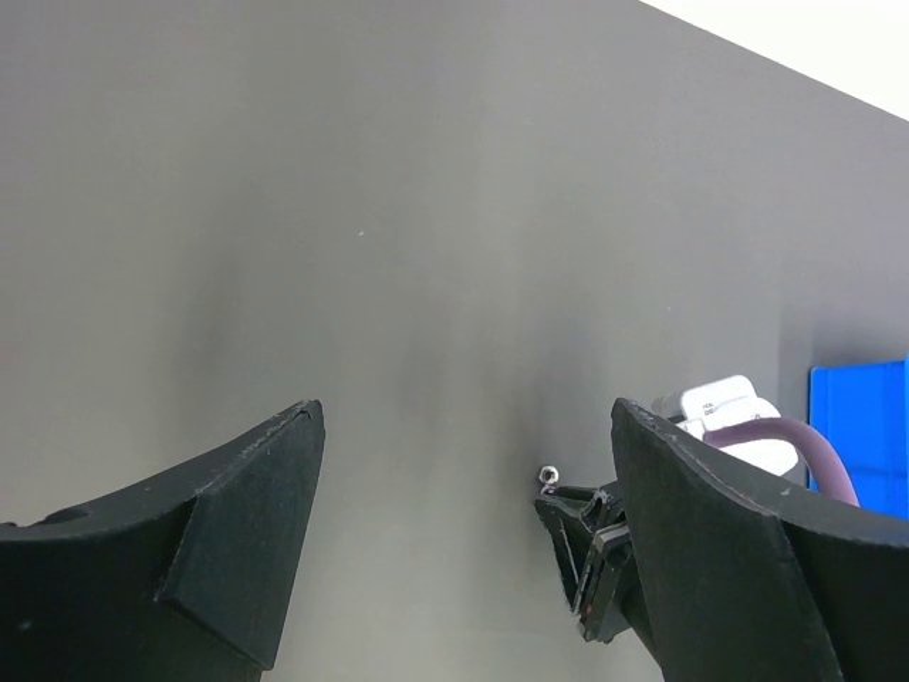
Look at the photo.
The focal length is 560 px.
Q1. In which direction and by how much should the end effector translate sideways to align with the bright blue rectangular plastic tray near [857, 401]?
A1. Roughly 31.2 centimetres right for the bright blue rectangular plastic tray.

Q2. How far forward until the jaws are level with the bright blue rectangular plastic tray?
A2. Estimated 16.7 centimetres.

